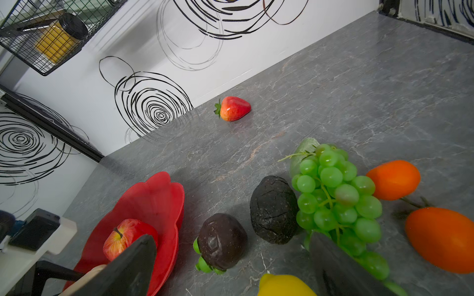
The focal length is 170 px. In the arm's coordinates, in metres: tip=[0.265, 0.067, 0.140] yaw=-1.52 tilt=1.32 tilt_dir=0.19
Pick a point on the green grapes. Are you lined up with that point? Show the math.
Green grapes: pixel (336, 194)
Spot straight below the gripper: (279, 274)
Error right in the image ≈ 0.069 m
Error up in the image ≈ 0.046 m
Image right, in the arm's axes = (cos(yaw), sin(yaw)) = (cos(-1.52), sin(-1.52)) = (0.051, -0.999)
Image up, in the arm's axes = (-sin(yaw), cos(yaw)) = (0.999, 0.051)
Move = error right × image right + error up × image up = 0.069 × (0.051, -0.999) + 0.046 × (0.999, 0.051) = (0.049, -0.067) m
New position = tip + move = (0.265, 0.067) + (0.049, -0.067) = (0.314, 0.000) m
Distance to move = √(0.049² + (-0.067)²) = 0.083 m
Lined up (within 0.02 m)? 0.083 ≥ 0.02, so no
